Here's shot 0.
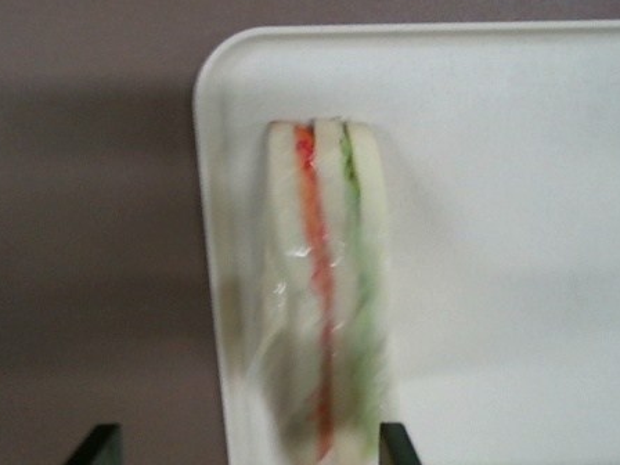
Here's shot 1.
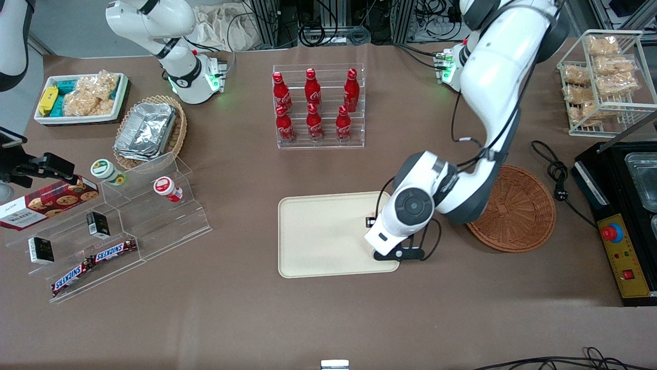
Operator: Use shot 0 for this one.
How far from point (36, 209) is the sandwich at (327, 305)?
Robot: 0.158 meters.
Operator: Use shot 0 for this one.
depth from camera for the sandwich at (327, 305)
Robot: 0.248 meters.
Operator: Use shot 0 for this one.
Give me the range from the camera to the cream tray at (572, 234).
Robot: 0.277 meters.
